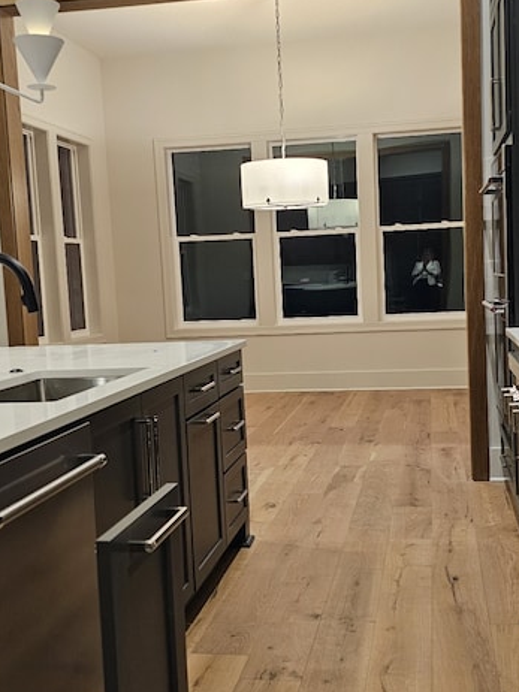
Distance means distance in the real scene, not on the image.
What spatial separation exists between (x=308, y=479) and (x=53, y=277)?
11.4 feet

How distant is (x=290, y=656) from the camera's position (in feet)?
8.35

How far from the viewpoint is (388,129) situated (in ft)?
24.8

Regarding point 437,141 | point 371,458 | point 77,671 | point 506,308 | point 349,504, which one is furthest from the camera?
point 437,141

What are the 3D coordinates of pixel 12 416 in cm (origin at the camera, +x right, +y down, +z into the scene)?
(-51, 14, 178)

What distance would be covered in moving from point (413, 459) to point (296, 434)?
1186 mm

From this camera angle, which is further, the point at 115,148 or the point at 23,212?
the point at 115,148

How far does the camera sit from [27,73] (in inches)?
198

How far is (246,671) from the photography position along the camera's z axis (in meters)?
2.47

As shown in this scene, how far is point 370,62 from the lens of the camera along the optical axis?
24.7ft

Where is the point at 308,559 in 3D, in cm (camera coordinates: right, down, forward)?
(20, 84, 338)

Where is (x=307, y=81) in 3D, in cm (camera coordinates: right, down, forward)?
(44, -239, 769)

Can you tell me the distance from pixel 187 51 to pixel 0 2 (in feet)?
12.0

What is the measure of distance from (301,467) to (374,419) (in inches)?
60.2

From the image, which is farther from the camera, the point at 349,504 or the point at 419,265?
the point at 419,265

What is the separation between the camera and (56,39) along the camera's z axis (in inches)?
121

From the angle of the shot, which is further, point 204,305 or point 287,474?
point 204,305

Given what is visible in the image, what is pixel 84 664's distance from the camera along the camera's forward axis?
6.07 ft

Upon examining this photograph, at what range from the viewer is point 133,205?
26.8 ft

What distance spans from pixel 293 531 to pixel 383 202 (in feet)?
15.4

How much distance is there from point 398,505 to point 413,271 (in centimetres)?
416

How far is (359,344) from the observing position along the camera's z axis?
25.6ft

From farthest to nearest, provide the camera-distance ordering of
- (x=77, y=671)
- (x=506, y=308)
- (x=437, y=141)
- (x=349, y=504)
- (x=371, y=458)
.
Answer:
(x=437, y=141) → (x=371, y=458) → (x=349, y=504) → (x=506, y=308) → (x=77, y=671)
